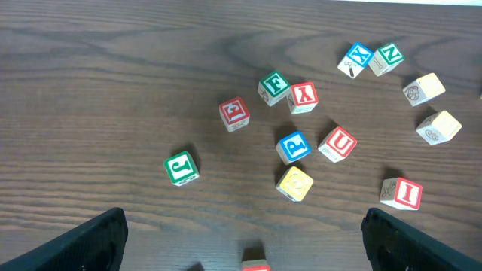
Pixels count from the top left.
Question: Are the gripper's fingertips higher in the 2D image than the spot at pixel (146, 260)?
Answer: Yes.

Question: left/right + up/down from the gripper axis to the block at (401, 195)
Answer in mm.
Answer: Right 186 mm, then down 116 mm.

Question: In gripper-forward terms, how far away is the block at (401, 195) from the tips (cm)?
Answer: 15.4 cm.

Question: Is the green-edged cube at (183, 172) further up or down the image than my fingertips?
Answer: Up.

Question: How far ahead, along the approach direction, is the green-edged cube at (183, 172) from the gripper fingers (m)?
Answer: 0.163 m.

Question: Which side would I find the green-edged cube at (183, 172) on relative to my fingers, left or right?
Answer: Left.

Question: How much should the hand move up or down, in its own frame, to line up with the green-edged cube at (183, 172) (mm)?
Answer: Down 90 mm.

